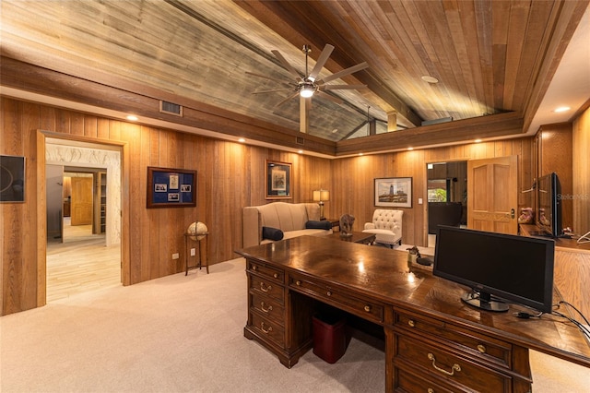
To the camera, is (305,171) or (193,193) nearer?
(193,193)

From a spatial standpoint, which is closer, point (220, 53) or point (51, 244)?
point (220, 53)

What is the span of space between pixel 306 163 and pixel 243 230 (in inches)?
111

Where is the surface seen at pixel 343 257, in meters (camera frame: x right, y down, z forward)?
(0.44, 0.55, 2.17)

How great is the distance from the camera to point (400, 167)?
6.34 m

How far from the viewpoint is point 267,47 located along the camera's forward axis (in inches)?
170

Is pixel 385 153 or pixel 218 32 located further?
pixel 385 153

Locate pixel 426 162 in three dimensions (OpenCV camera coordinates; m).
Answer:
(3.24, -0.83, 5.93)

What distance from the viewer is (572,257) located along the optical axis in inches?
98.0

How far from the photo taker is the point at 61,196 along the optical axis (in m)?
7.28

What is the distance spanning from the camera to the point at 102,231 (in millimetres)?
8055

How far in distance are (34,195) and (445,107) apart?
737 centimetres

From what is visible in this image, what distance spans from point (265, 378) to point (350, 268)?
3.54 feet

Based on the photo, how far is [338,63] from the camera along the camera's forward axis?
3289 millimetres

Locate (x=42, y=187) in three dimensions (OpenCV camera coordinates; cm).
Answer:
(-325, -11, 309)

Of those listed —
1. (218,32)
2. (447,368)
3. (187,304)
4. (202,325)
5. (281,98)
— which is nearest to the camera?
(447,368)

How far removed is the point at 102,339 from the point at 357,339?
8.27ft

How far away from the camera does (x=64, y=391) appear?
69.8 inches

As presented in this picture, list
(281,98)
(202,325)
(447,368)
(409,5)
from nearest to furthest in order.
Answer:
1. (447,368)
2. (409,5)
3. (202,325)
4. (281,98)

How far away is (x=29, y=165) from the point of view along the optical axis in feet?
9.71

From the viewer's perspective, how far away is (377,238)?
575 cm

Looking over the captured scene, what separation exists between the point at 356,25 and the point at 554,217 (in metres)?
3.21

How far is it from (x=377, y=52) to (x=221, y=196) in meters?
3.69
